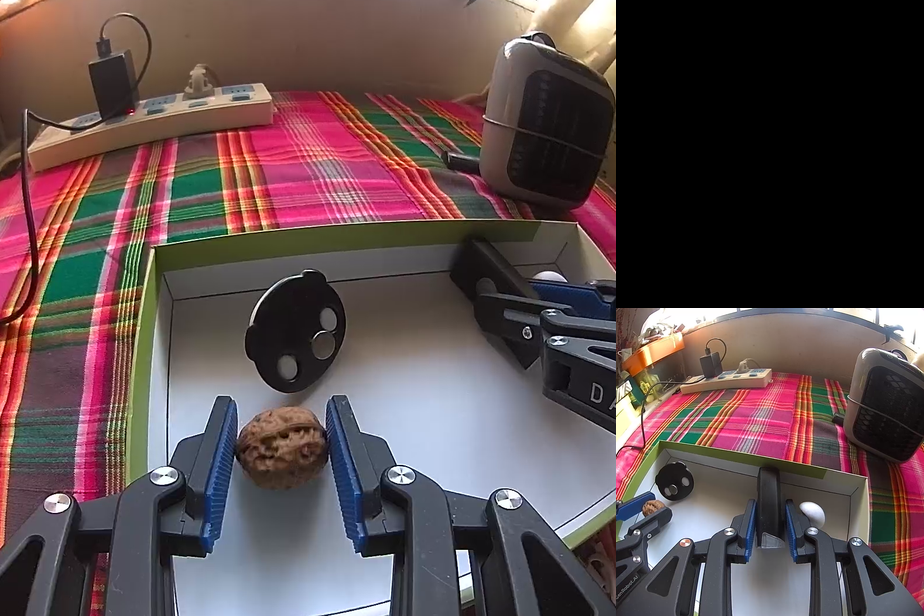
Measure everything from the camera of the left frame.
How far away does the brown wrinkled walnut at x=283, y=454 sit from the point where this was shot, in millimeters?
102

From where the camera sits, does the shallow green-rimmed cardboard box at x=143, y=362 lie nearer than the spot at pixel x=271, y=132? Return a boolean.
True

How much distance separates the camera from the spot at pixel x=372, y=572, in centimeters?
9.7

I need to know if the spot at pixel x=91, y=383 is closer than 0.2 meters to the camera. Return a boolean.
True

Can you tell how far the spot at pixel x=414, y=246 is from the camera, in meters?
0.171

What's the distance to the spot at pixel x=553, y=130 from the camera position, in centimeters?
20.1

